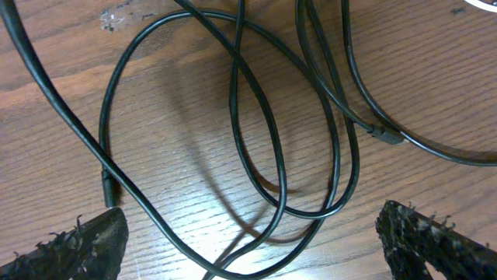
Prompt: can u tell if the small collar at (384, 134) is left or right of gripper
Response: Right

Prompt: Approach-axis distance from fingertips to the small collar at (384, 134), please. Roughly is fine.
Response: 0.08m

